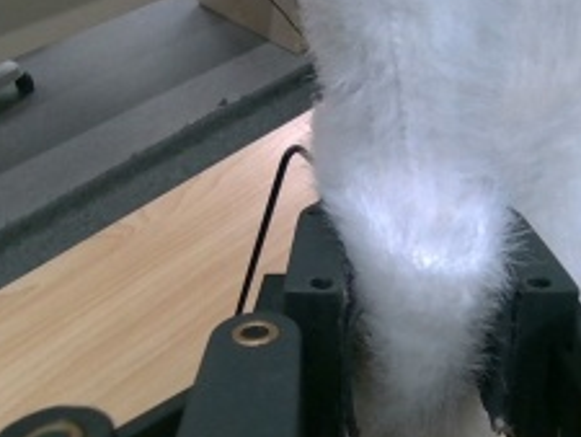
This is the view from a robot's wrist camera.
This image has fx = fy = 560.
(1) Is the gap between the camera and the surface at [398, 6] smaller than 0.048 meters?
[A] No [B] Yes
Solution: A
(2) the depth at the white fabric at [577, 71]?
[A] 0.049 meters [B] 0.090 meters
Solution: B
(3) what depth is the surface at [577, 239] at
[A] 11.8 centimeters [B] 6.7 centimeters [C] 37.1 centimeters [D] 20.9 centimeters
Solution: A
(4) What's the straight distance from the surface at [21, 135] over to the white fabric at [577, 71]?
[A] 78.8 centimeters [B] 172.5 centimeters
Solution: B
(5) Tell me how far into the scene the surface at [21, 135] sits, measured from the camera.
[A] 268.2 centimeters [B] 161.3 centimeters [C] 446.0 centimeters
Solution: B
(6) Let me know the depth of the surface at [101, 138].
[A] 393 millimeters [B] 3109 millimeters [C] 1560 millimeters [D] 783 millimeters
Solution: C
